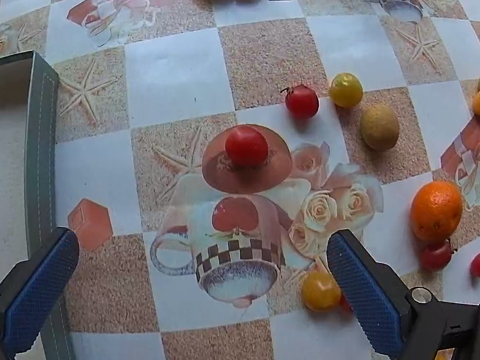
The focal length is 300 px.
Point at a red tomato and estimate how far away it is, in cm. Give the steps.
Position in the image: (246, 145)
Endpoints: (224, 146), (268, 146)
Span in pixels = 268 − 224 = 44 px
Real span ≈ 2.4 cm
Depth = focal length × real span / span in pixels = 300 × 2.4 / 44 = 16.4 cm
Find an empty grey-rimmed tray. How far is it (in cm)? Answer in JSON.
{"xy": [42, 124], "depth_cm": 16.2}
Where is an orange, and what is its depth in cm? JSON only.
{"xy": [436, 211], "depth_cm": 13.7}
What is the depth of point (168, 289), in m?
0.157
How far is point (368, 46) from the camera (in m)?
0.195
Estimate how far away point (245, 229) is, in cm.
16.5
